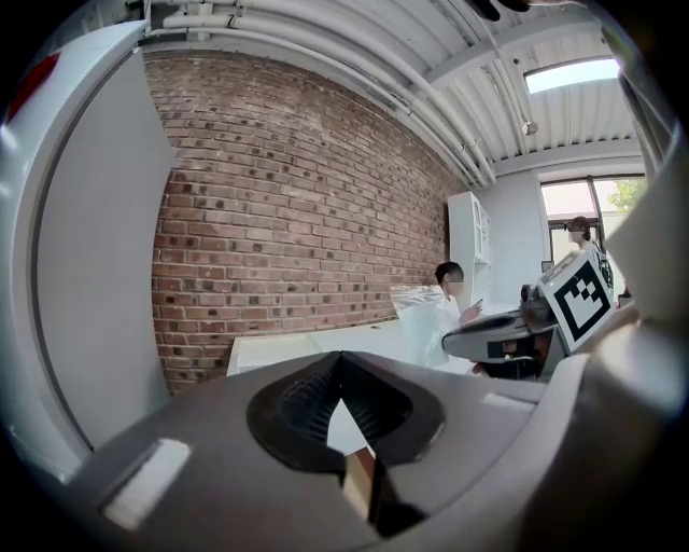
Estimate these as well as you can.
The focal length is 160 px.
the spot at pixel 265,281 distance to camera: 0.70 m
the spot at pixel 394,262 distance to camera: 1.13 m
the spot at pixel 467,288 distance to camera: 1.32 m
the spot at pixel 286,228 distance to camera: 0.74 m
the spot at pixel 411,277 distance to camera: 1.25 m
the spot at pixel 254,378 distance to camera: 0.07 m
